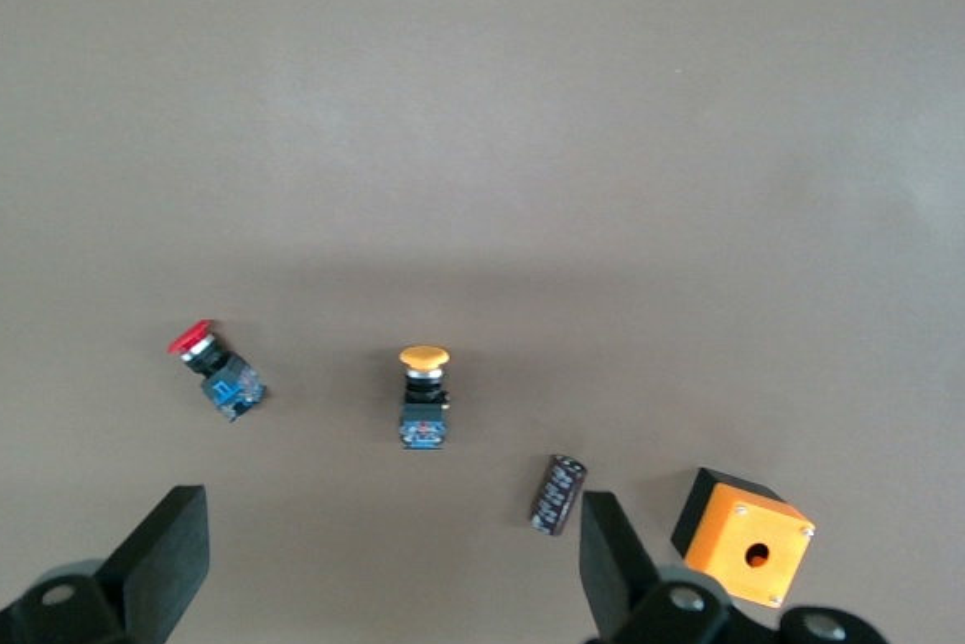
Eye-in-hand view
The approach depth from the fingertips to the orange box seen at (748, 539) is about 31.5 centimetres.
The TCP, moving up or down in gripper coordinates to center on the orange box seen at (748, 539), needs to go 18.8 centimetres down.
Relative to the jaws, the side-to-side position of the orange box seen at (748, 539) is 25.6 centimetres to the right.
